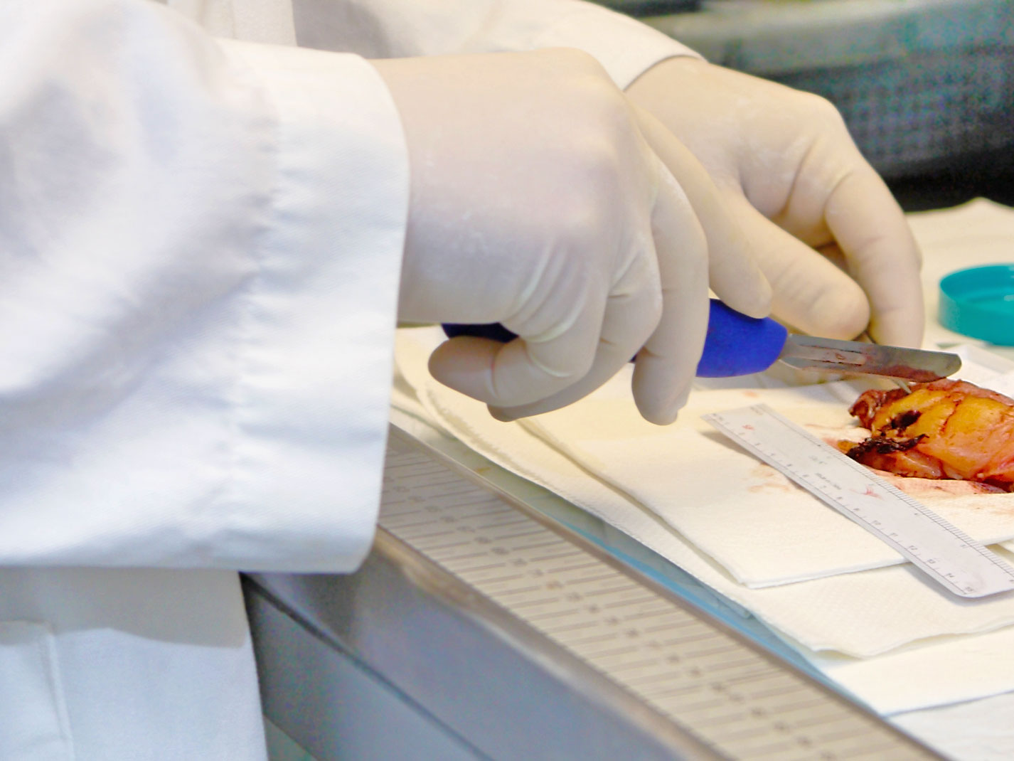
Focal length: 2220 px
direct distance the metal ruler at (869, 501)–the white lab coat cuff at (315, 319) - 253 millimetres.
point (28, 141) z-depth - 627 millimetres.
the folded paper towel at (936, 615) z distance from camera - 751 millimetres.
